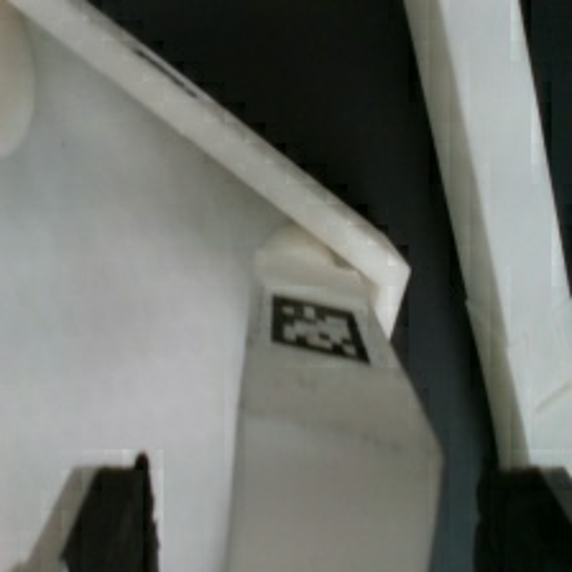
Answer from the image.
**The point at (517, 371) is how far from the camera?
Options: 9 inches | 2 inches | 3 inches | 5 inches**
5 inches

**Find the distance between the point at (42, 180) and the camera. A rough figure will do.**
6 inches

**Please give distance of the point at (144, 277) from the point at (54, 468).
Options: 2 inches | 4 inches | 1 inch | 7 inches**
2 inches

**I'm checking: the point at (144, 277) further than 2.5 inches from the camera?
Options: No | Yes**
Yes

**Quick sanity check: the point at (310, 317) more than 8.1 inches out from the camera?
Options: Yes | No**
No

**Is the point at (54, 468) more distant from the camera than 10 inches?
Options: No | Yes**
No

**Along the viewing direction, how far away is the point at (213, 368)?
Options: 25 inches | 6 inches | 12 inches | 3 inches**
6 inches

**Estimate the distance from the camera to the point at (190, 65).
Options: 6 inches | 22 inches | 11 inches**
6 inches

